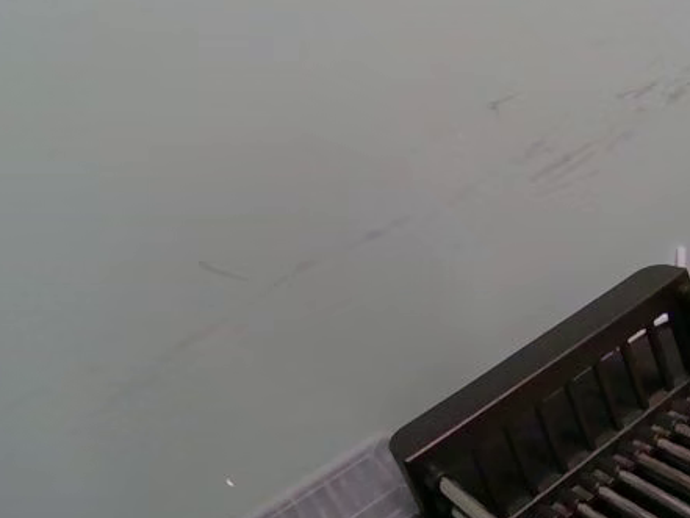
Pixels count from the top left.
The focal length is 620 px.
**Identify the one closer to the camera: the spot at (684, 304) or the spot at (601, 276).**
The spot at (684, 304) is closer.

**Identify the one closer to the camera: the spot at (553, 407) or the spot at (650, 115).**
The spot at (553, 407) is closer.

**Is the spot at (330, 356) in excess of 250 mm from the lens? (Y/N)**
Y.

